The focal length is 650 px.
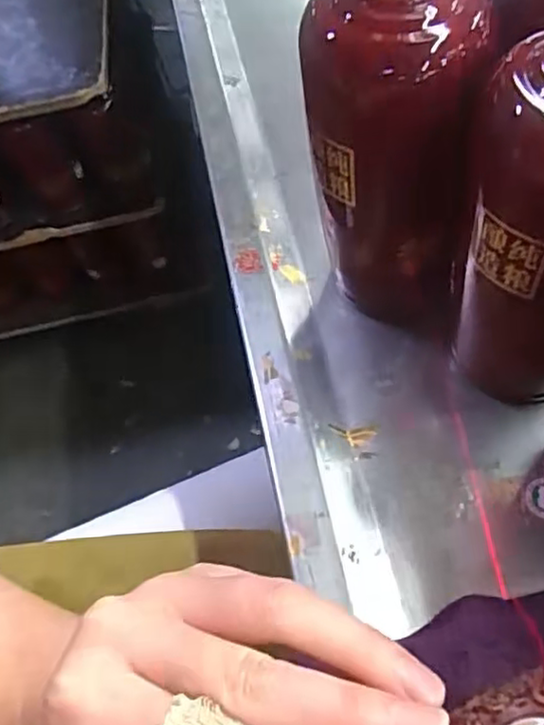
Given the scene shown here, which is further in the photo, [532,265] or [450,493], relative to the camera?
[450,493]

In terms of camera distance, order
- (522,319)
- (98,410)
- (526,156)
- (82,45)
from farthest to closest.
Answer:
(98,410), (82,45), (522,319), (526,156)

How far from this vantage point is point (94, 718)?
180mm

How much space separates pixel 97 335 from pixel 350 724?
120.2 cm

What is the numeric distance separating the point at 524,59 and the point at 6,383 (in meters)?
1.272

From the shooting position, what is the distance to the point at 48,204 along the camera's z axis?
1.068 m

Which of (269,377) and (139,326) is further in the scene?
(139,326)

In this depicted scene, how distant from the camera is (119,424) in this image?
134.1cm

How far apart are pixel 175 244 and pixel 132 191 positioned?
5.68 inches

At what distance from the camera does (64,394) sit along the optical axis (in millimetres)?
1343

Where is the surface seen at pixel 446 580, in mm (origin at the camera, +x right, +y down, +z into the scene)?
(81, 100, 290)

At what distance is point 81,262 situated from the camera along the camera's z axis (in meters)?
1.216

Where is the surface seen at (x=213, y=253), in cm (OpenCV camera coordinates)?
(-10.1, -19.6, 118.8)

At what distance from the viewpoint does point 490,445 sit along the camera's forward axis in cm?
32.1

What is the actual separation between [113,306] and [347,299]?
3.100ft

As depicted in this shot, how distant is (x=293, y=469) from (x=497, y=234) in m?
0.152

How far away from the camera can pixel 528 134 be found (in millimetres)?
224

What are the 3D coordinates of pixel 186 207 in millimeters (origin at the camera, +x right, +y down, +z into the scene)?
(-142, -264, 1127)

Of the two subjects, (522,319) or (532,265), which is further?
(522,319)

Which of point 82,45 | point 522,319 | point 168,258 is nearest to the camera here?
point 522,319

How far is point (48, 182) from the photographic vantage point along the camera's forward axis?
105.3 cm

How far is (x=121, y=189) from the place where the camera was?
1058 millimetres

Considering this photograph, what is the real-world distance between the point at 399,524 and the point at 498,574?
5.1 centimetres
